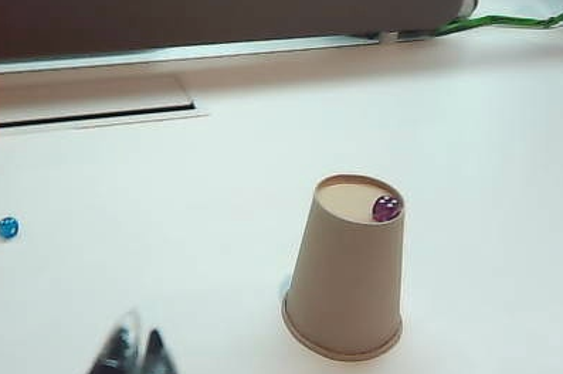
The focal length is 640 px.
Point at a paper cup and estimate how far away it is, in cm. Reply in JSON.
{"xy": [345, 271], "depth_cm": 37.2}
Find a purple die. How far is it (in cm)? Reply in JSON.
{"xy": [385, 207], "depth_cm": 36.8}
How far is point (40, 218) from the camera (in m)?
0.506
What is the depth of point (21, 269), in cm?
45.2
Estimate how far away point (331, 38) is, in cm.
89.6
